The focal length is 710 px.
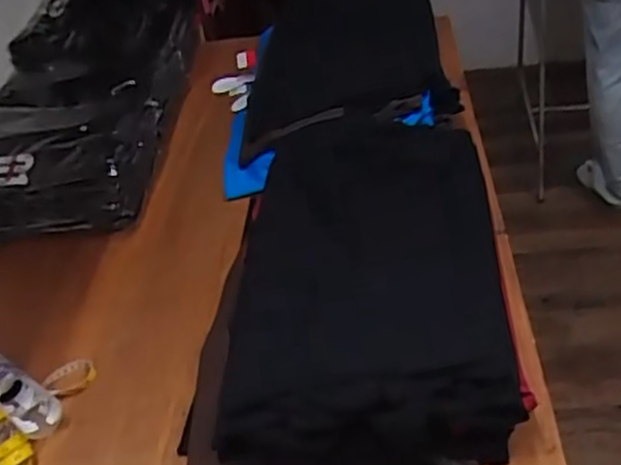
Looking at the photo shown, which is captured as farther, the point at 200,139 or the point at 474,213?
the point at 200,139

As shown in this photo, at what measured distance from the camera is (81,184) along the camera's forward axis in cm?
111.6

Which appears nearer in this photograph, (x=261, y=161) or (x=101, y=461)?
(x=101, y=461)

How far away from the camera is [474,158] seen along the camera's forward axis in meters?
1.14

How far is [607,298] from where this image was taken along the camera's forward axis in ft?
6.52

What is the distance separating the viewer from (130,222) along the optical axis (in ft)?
3.95

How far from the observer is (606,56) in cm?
200.9

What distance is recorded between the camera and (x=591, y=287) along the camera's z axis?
2.01 meters

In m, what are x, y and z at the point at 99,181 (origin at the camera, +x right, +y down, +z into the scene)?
(-0.319, -0.077, 1.105)

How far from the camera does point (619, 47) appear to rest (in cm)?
200.0

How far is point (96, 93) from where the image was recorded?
52.53 inches

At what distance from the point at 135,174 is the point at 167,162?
0.532 ft

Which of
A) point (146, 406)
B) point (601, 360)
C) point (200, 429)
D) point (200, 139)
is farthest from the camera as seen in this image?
point (601, 360)

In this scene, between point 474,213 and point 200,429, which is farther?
point 474,213

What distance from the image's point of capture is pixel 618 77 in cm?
205.4

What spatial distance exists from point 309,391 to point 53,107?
0.81 meters

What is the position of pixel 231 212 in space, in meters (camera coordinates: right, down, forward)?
(-0.128, -0.032, 1.181)

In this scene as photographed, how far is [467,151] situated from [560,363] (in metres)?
0.94

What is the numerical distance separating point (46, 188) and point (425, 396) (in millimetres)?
708

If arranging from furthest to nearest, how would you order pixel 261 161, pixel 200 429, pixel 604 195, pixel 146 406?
1. pixel 604 195
2. pixel 261 161
3. pixel 146 406
4. pixel 200 429

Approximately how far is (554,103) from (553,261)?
26.83 inches

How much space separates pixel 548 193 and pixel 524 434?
1.68m

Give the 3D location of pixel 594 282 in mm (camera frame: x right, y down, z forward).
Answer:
(828, 146, 2029)
